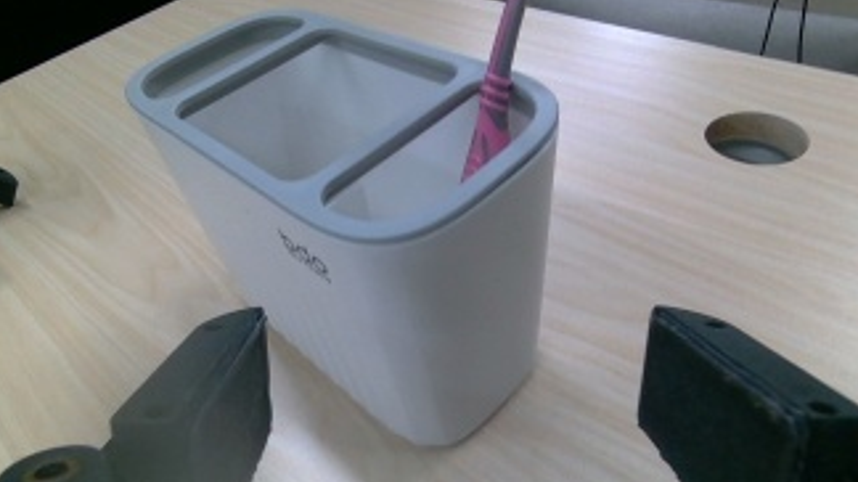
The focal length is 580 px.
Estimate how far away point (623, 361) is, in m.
0.231
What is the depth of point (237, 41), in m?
0.226
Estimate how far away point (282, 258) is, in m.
0.176
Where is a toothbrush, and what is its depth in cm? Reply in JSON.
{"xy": [493, 123], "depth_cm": 16.0}
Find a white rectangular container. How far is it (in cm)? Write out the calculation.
Pixel: (305, 112)
Edge pixels: (212, 32), (536, 321)
Apparent size = √((536 - 212)² + (321 - 32)²) = 434 px
Physical size ≈ 16.5 cm
Depth = focal length · physical size / apparent size = 580 · 16.5 / 434 = 22.1 cm
